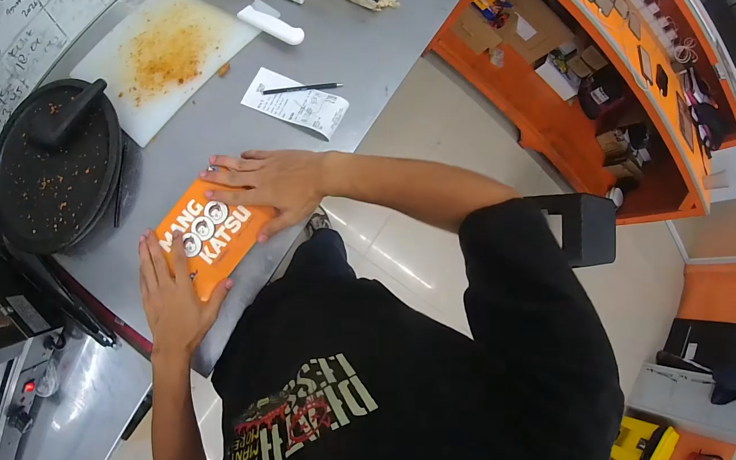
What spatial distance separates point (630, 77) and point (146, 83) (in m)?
1.454

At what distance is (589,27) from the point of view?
88.6 centimetres

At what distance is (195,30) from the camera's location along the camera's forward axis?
49.6 centimetres

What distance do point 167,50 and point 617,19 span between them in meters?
1.482

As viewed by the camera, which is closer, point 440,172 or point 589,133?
point 440,172

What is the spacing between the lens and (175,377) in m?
0.360

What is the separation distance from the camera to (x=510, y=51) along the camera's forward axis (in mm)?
1526

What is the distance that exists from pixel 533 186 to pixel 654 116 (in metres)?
0.717

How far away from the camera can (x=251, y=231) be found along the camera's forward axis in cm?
45.8

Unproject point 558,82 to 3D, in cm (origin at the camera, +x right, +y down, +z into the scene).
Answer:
(107.2, -79.5, 159.6)

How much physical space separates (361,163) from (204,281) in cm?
26.3

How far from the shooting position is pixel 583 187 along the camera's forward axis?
1.621 meters

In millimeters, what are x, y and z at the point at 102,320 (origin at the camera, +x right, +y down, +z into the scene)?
(-415, 147, 419)

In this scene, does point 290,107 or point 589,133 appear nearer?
point 290,107

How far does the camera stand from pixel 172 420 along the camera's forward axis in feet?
1.114

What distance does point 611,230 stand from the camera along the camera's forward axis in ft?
4.059

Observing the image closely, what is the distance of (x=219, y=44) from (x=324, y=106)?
223mm

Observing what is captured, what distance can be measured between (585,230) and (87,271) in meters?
1.523

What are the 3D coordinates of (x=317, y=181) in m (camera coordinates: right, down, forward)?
(-0.061, -0.058, 0.417)

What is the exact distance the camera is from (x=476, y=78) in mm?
1530
